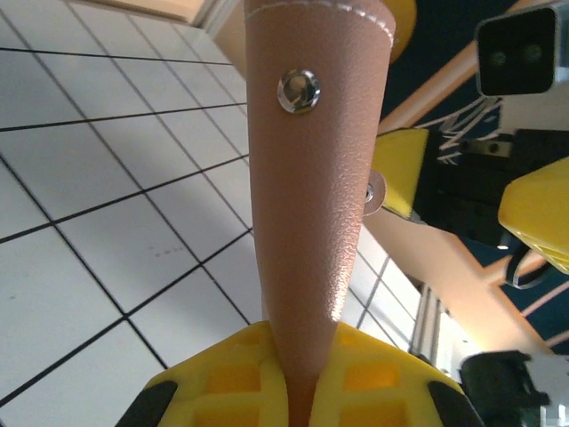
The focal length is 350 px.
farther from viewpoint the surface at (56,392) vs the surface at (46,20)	the surface at (46,20)
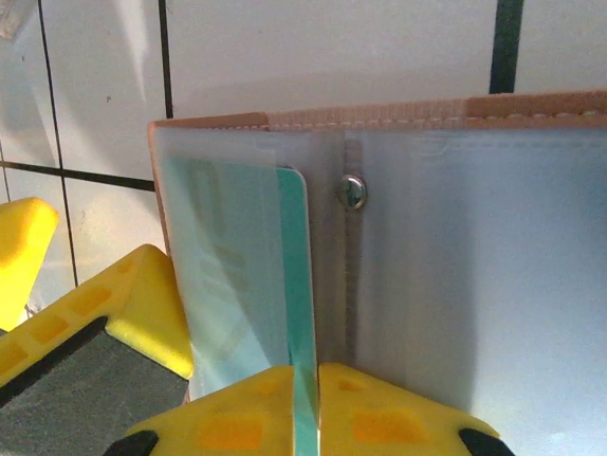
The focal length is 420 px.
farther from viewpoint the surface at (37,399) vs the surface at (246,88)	the surface at (246,88)
